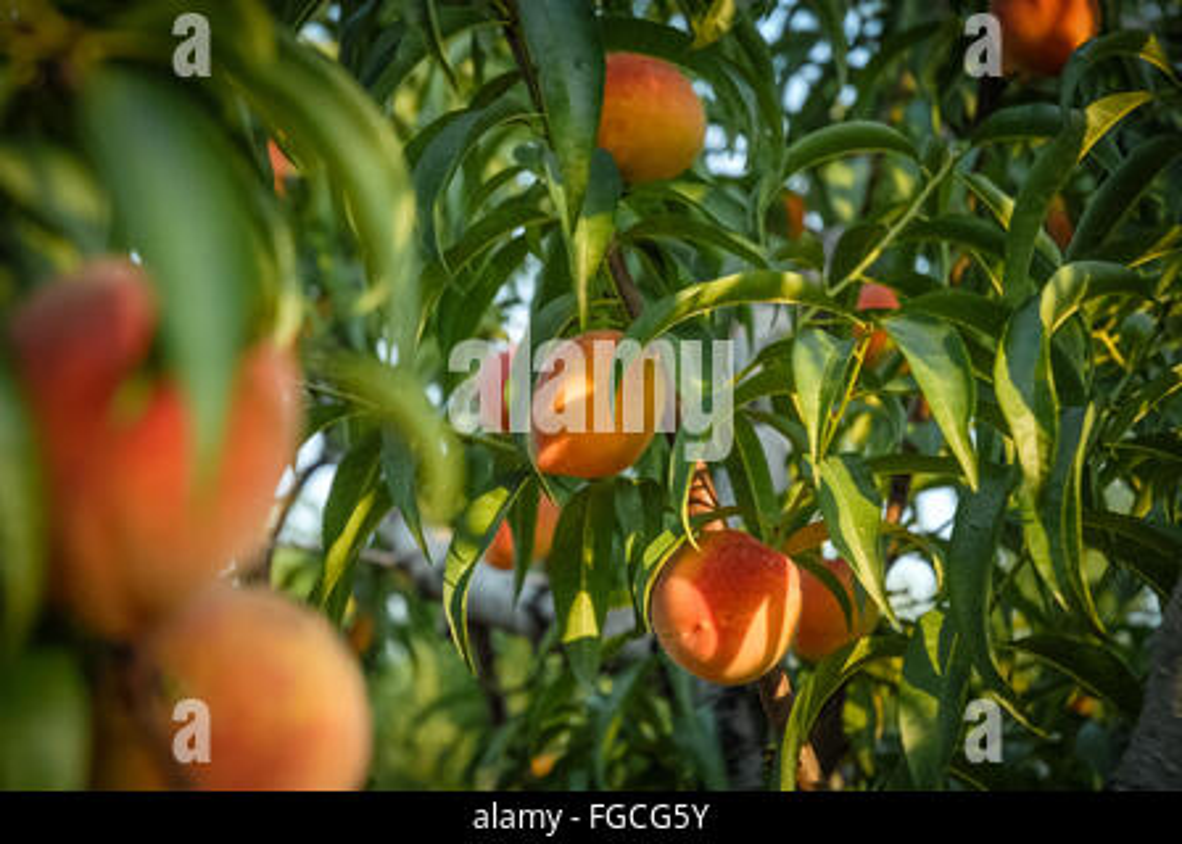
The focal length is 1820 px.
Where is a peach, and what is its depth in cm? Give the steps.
Position in the image: (249, 697)
Edge pixels: (133, 681), (370, 718)
Size in pixels = √((370 - 133)² + (718 - 681)²) = 240 px
Physical size ≈ 6.1 cm
Distance from the camera = focal length × physical size / size in pixels = 1820 × 6.1 / 240 = 46.3 cm
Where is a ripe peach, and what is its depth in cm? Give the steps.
Position in the image: (141, 452)
Edge pixels: (91, 267), (183, 600)
Size in pixels = √((183 - 91)² + (600 - 267)²) = 345 px
Physical size ≈ 8.1 cm
Distance from the camera = focal length × physical size / size in pixels = 1820 × 8.1 / 345 = 42.7 cm
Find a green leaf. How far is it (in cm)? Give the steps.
Position in the image: (178, 228)
Edge pixels: (135, 75), (215, 454)
Size in pixels = √((215 - 135)² + (454 - 75)²) = 387 px
Physical size ≈ 8.7 cm
Distance from the camera = focal length × physical size / size in pixels = 1820 × 8.7 / 387 = 40.9 cm
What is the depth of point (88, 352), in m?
0.41
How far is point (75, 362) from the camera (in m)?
0.41
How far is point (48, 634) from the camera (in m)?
0.44
